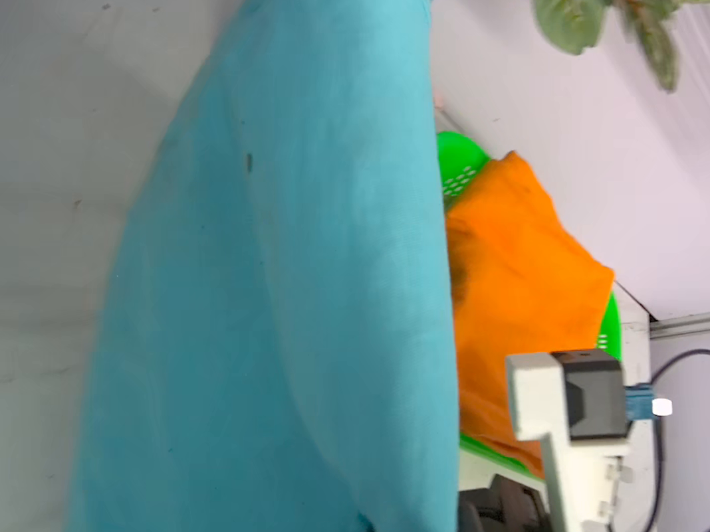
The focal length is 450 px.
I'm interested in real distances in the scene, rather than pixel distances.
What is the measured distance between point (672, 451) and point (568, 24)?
854 millimetres

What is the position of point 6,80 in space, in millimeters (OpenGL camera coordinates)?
(-211, 108, -326)

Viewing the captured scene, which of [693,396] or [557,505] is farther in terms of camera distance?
[693,396]

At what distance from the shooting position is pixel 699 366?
0.79 meters

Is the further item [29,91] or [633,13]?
[29,91]

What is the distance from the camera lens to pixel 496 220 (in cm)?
42.6

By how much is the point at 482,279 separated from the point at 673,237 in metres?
0.43

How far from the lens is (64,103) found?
1.117 ft

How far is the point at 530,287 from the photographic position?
18.15 inches

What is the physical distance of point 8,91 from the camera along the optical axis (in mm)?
325

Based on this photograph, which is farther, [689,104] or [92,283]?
[689,104]

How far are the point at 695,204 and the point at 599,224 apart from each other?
0.434 ft

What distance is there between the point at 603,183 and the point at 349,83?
0.60 m

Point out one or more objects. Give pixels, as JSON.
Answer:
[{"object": "cloth", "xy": [276, 298]}]

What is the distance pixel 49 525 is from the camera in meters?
0.28

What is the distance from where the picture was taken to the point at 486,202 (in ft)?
1.38

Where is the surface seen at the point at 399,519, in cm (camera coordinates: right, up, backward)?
(0.8, -4.2, -7.8)

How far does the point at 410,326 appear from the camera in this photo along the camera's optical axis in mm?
87
